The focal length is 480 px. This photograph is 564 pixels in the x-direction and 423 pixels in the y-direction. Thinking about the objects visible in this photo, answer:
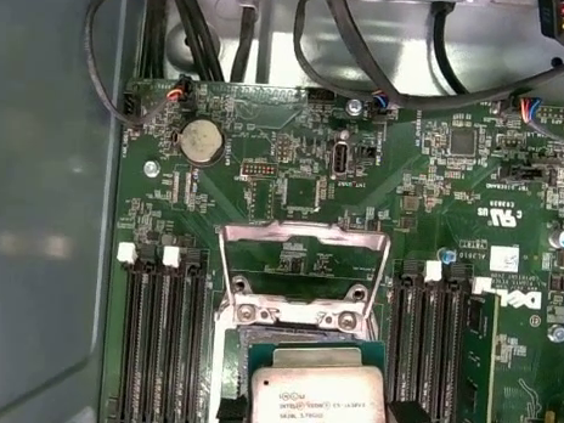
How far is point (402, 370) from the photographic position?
0.716 ft

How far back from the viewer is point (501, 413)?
0.218 m

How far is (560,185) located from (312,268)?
122 mm

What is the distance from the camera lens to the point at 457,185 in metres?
0.225

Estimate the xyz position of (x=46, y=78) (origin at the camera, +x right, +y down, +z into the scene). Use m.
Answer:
(-0.081, -0.046, 0.166)

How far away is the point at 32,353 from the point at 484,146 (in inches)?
8.22

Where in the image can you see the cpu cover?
[304, 235]

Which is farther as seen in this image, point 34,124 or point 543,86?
point 543,86

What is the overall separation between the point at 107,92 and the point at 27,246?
0.086 m

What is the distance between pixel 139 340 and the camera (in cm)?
22.5

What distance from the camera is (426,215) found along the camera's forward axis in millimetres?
225

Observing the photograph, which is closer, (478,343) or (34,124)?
(34,124)

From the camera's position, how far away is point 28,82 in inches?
6.09

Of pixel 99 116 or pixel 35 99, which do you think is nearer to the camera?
pixel 35 99

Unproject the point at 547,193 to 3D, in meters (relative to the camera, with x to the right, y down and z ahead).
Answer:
(0.124, -0.008, 0.223)

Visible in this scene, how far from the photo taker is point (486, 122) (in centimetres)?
22.6

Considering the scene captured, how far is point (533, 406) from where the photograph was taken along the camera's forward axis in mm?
218

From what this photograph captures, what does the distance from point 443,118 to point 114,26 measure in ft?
0.516
